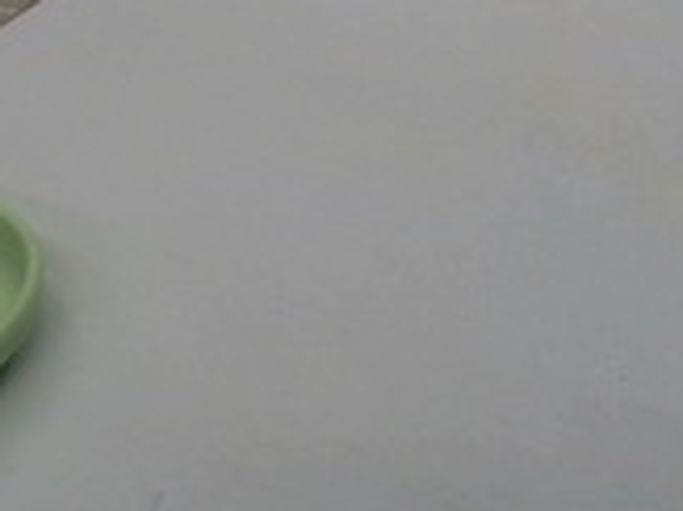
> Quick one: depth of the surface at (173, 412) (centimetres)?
17.9
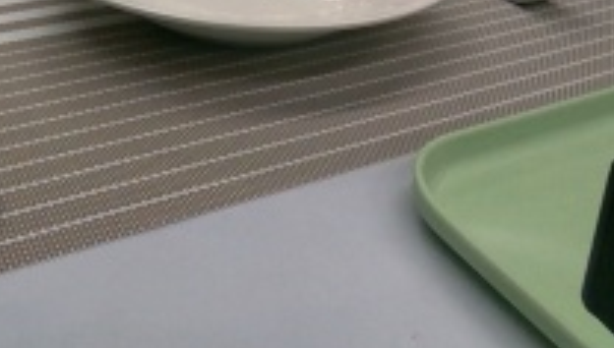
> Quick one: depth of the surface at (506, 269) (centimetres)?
19.0
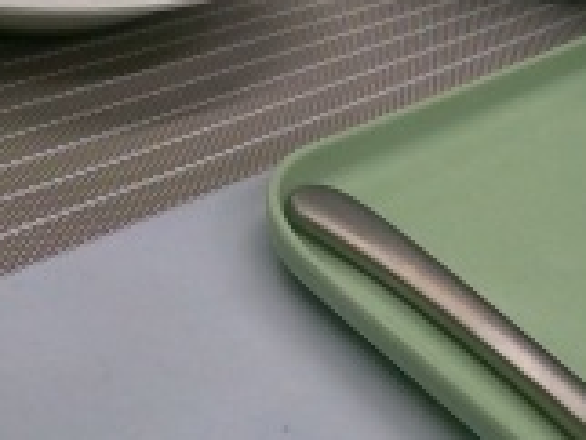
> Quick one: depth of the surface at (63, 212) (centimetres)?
20.0
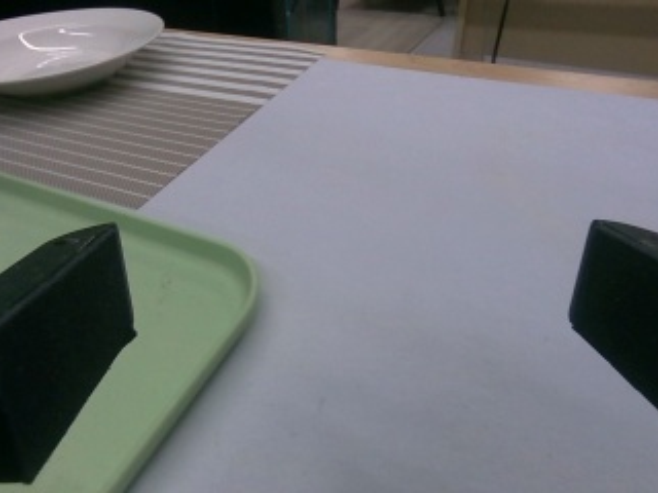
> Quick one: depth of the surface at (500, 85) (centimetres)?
38.4
